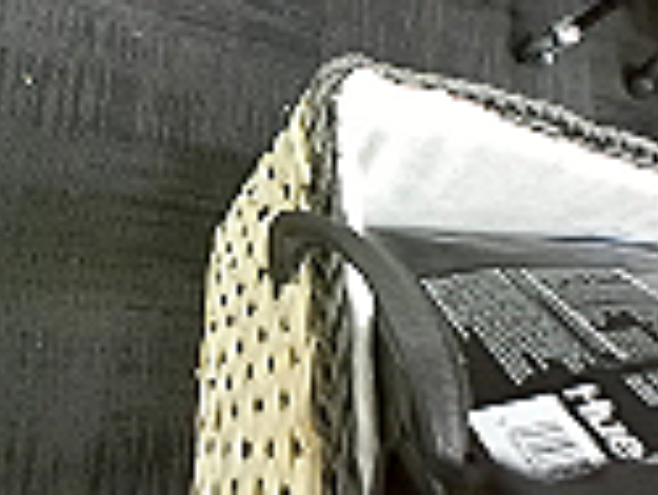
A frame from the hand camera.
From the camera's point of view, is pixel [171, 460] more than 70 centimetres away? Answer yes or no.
no
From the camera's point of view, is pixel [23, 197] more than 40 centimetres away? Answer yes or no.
yes
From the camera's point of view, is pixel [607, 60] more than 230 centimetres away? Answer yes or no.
no
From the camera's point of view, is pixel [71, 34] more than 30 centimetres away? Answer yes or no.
yes
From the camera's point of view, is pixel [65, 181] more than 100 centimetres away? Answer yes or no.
no
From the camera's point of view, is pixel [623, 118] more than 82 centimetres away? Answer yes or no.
yes
